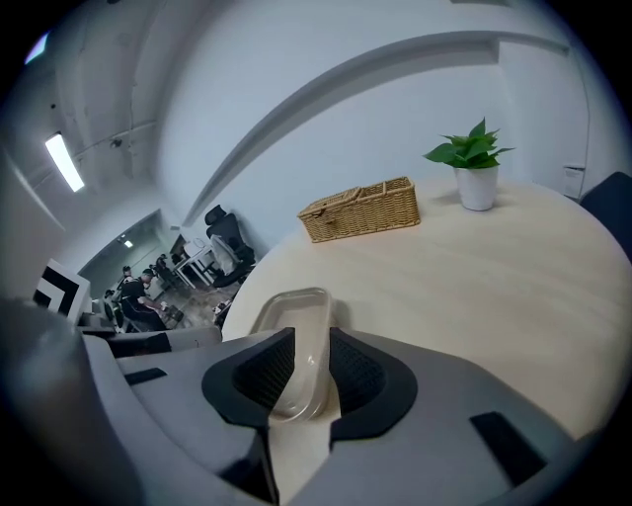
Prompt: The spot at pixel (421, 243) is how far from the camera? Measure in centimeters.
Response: 24 centimeters.

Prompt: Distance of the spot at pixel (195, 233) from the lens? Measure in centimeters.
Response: 280 centimeters.

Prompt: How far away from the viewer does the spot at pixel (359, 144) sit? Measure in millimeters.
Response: 838 millimeters.

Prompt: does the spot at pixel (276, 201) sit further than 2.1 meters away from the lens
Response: No.

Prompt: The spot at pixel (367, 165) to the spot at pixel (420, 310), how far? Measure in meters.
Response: 1.04 meters.

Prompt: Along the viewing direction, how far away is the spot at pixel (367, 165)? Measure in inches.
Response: 36 inches.

